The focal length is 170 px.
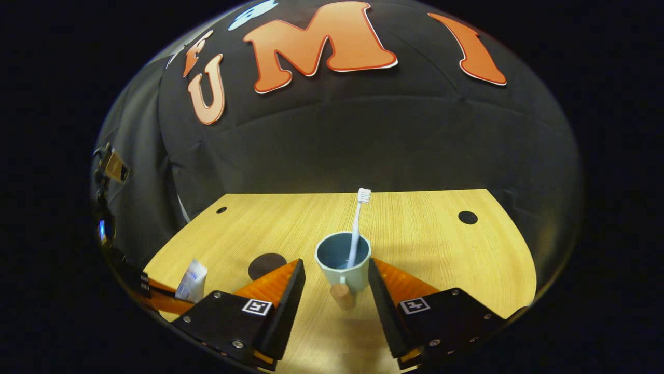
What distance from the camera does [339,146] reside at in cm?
40.6

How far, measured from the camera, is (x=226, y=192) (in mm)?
721

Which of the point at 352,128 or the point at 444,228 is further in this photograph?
the point at 352,128

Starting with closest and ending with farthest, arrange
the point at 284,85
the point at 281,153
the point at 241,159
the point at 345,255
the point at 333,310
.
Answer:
the point at 333,310
the point at 345,255
the point at 284,85
the point at 281,153
the point at 241,159

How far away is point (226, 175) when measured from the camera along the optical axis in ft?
2.059

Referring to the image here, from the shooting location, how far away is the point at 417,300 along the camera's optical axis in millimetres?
65

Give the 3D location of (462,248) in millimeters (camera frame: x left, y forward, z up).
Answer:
(-244, 223, -121)

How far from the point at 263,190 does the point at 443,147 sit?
24.50 inches

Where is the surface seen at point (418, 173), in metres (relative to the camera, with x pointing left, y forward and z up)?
(-0.225, 0.393, 0.053)

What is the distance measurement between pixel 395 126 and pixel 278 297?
0.389 meters

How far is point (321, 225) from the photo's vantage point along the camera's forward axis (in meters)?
0.391

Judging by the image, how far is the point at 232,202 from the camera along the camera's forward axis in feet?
2.016

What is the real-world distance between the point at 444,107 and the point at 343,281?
1.350 ft

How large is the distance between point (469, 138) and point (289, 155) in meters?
0.493

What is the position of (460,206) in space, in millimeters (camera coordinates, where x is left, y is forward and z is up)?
(-318, 325, -43)

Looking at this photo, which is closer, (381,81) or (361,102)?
(381,81)

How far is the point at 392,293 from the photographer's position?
8.4cm

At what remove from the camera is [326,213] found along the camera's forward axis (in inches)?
17.11

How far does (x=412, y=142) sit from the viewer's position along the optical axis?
13.51 inches

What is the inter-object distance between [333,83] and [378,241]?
1.293ft

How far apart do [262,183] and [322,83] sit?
44.4cm

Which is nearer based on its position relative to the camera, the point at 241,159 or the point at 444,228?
the point at 444,228

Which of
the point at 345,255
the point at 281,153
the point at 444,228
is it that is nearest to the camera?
the point at 345,255
